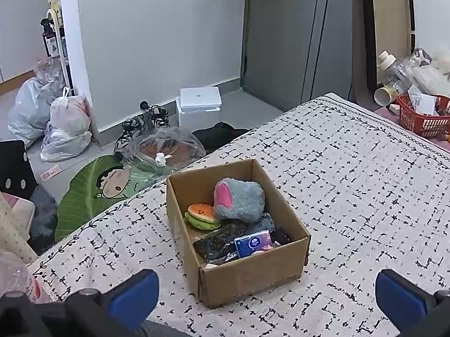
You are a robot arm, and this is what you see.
width (the grey plush toy) (millimeters) ... 78
distance the cardboard box at (217, 285) to the grey plush toy at (240, 200) (millimeters) ... 139
the cardboard box/the grey plush toy closer to camera ... cardboard box
